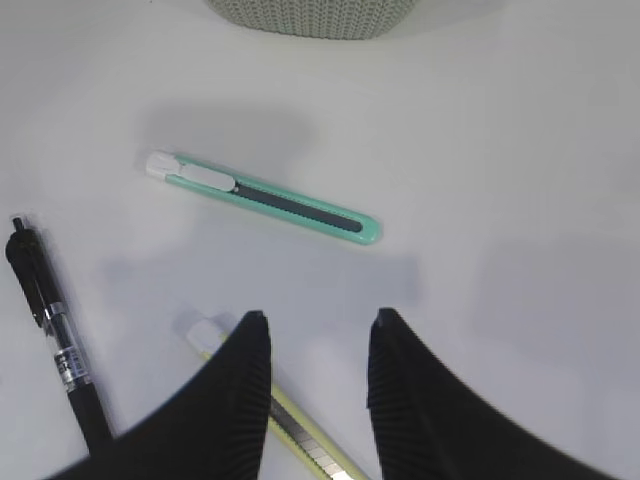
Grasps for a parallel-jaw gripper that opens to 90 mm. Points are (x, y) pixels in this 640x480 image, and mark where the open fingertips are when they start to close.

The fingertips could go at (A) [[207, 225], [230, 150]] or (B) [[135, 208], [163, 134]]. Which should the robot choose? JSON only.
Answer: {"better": "A", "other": "off_balance"}

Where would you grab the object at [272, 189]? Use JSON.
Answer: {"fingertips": [[251, 232], [275, 169]]}

